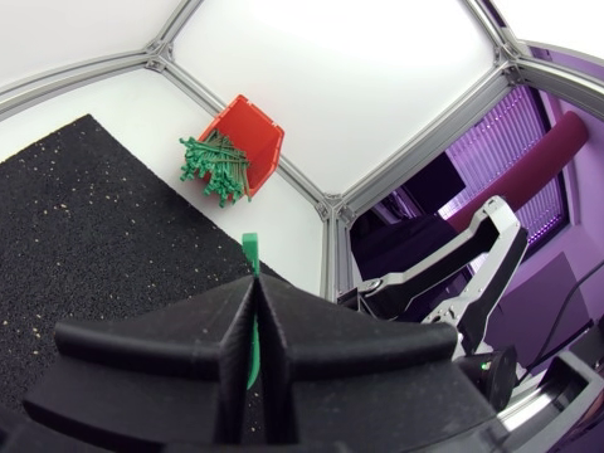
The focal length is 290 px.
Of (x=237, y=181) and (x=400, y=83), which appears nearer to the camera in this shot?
(x=237, y=181)

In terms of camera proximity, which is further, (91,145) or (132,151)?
(132,151)

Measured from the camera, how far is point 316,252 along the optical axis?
0.72 meters

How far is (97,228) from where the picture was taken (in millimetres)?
294

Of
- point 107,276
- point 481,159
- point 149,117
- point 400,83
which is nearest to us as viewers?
point 107,276

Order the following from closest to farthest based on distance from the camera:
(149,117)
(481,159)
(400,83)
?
(149,117) < (400,83) < (481,159)

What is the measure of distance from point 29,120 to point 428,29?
89.5cm

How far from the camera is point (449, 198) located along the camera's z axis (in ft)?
6.43

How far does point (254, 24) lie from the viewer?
58.8 cm

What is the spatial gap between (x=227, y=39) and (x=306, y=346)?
785mm

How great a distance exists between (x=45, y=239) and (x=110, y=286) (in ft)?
0.32

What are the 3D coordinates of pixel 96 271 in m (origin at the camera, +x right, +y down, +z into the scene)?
(-0.236, 0.058, 0.267)

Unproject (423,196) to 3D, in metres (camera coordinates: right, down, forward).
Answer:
(0.907, -0.201, 1.977)

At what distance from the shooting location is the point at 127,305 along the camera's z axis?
11.03 inches

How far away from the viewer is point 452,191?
193.2cm

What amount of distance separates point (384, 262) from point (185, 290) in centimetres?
90.2

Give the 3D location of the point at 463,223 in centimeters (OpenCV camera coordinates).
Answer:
(145.2, -0.2, 225.8)

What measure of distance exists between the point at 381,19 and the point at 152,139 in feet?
2.04

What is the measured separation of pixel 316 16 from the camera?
0.57 m

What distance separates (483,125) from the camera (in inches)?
91.80

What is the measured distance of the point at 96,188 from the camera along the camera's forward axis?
31.8 cm

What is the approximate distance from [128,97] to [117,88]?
0.04 meters

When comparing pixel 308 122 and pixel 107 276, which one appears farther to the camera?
pixel 308 122
